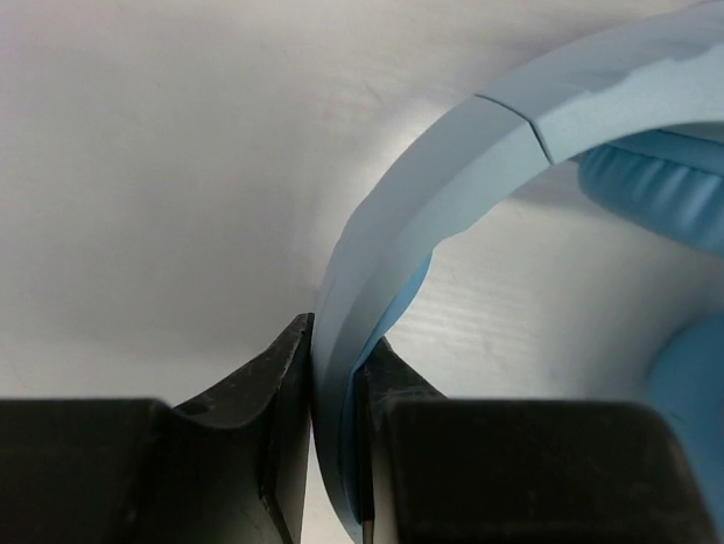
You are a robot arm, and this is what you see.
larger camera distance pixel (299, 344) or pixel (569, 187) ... pixel (569, 187)
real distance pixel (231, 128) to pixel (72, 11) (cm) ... 5.0
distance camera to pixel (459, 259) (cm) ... 16.3
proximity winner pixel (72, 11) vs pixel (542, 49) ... pixel (72, 11)
